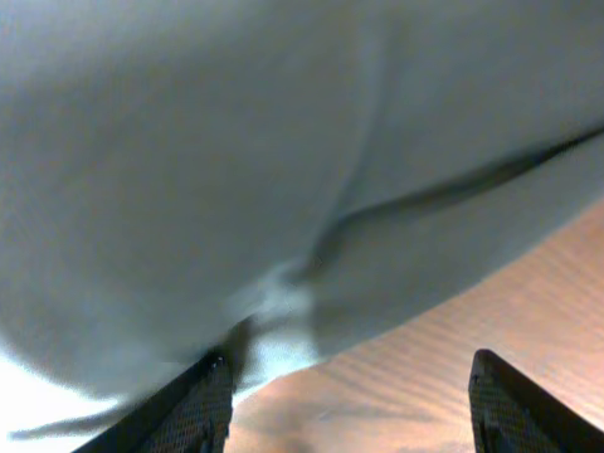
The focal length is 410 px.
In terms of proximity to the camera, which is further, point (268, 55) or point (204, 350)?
point (204, 350)

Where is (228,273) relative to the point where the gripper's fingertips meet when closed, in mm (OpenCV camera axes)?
(-35, -17, 58)

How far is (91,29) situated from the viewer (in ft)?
0.362

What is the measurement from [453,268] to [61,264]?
0.469 feet

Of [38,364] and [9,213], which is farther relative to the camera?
[38,364]

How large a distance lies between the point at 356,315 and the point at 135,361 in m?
0.090

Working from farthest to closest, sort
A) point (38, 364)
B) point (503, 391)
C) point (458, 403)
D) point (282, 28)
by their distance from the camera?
point (458, 403) > point (38, 364) > point (282, 28) > point (503, 391)

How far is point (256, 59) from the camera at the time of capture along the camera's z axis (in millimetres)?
117

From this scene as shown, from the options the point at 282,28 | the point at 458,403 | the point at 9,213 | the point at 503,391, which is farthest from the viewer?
the point at 458,403

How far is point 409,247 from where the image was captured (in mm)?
151

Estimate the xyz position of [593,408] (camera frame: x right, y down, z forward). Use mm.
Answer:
(166, 104, 215)

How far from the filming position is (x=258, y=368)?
6.91 inches

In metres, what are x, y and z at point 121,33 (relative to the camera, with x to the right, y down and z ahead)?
(-0.047, -0.050, 0.111)

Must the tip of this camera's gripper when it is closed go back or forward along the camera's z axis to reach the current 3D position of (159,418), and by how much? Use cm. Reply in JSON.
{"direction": "back", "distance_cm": 2.2}

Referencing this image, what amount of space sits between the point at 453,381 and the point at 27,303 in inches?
7.23

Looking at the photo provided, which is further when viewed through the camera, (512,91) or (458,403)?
(458,403)

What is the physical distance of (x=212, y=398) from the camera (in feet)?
0.313

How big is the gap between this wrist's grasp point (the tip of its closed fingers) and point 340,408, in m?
0.120

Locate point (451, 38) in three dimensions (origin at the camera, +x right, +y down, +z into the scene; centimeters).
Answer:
(4.4, -5.5, 11.6)

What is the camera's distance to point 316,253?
0.498ft

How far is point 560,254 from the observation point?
6.17 inches

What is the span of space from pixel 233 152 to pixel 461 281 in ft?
0.332

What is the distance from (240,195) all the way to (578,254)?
13.7 cm

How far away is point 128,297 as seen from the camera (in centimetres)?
15.6

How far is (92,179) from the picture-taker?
13.5 centimetres

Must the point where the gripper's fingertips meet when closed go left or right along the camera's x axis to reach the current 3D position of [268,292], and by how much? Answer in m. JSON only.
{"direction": "left", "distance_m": 0.021}

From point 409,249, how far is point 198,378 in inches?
3.63
